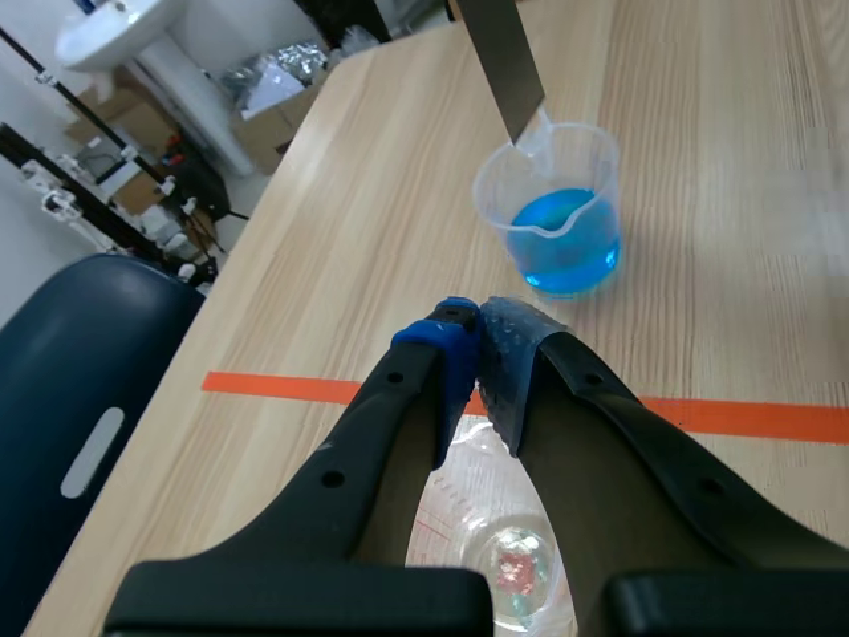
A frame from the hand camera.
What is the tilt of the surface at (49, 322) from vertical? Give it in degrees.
34
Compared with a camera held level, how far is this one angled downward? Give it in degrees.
46
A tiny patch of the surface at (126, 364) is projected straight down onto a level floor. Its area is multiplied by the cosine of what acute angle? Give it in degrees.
83
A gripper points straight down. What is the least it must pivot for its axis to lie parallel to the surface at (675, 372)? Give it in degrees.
90
